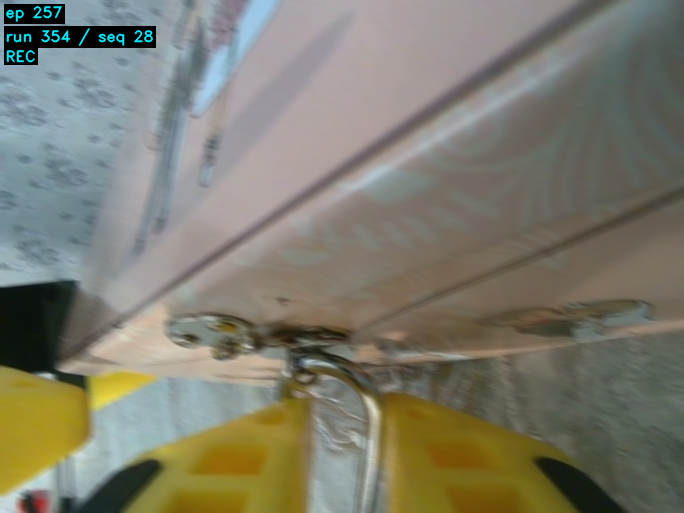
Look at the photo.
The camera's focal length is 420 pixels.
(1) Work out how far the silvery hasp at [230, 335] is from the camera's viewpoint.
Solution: 79 mm
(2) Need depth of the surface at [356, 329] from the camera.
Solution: 83 mm
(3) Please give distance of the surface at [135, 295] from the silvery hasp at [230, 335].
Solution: 27 mm
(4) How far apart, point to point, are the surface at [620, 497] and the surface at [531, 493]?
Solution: 44 mm
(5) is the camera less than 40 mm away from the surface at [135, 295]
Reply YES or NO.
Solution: NO
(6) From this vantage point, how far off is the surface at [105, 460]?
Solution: 370 mm
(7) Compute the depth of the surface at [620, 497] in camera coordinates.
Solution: 83 mm
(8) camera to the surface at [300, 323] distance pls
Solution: 79 mm
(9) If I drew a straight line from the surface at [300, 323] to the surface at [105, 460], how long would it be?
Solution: 396 mm
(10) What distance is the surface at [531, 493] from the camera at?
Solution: 56 mm
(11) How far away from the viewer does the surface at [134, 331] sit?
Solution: 90 mm
